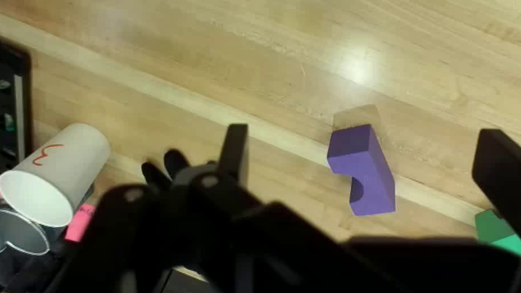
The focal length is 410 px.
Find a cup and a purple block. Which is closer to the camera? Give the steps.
Cup: at (68, 156), depth ≈ 43.6 cm
Purple block: at (363, 172), depth ≈ 35.7 cm
Compare the depths: 35.7 < 43.6
Answer: purple block
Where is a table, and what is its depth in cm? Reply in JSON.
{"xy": [207, 44], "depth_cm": 37.0}
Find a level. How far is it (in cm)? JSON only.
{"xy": [7, 103], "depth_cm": 44.6}
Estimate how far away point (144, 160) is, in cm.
48.2
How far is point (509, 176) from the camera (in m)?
0.136
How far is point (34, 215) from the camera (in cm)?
42.8
